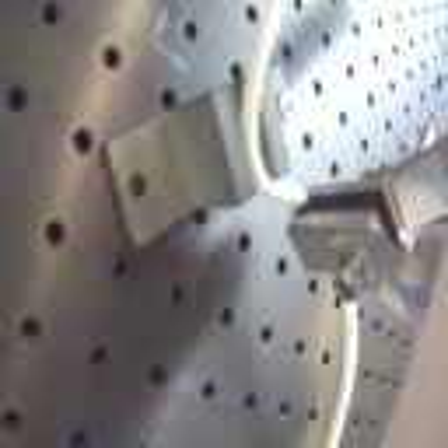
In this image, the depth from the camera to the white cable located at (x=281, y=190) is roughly 128mm.
